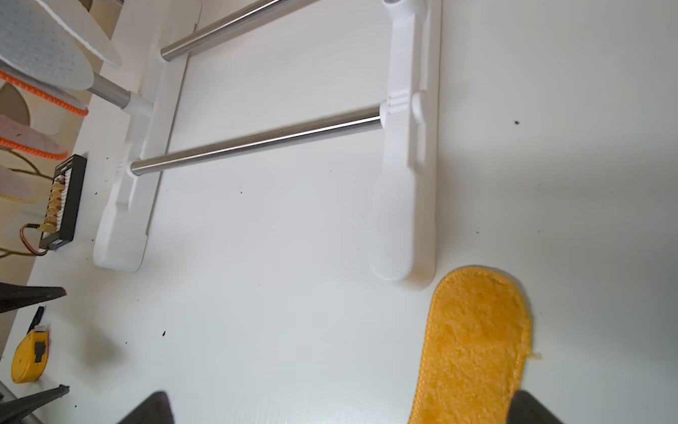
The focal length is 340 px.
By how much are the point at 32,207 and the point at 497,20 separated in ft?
2.685

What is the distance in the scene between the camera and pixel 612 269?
0.187 m

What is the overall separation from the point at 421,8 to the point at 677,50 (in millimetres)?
154

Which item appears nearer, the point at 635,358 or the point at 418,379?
the point at 635,358

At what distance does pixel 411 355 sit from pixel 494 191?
11.7cm

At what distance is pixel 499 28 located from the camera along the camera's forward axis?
0.259 meters

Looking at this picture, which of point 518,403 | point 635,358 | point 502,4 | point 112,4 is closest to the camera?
point 518,403

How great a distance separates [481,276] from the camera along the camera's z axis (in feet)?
0.706

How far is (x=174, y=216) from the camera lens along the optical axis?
1.359 ft

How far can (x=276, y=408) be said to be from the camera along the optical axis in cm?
27.1

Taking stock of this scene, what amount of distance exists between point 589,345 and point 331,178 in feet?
0.686

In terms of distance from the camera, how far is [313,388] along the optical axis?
0.258 meters

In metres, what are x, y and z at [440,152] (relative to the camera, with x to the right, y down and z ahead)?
(0.077, -0.042, 0.257)

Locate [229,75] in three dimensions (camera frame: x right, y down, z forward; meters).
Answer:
(-0.137, -0.160, 0.430)

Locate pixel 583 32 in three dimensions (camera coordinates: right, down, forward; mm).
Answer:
(162, -110, 228)

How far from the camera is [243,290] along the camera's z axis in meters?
0.323

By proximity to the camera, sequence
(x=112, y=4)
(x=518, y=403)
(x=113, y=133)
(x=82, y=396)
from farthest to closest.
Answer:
1. (x=112, y=4)
2. (x=113, y=133)
3. (x=82, y=396)
4. (x=518, y=403)

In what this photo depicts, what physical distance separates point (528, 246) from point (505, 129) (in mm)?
78

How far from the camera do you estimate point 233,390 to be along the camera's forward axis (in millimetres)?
298

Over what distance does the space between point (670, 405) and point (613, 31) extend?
7.97 inches

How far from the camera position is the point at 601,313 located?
0.184 meters

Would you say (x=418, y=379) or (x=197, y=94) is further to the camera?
(x=197, y=94)

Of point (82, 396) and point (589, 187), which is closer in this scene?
point (589, 187)
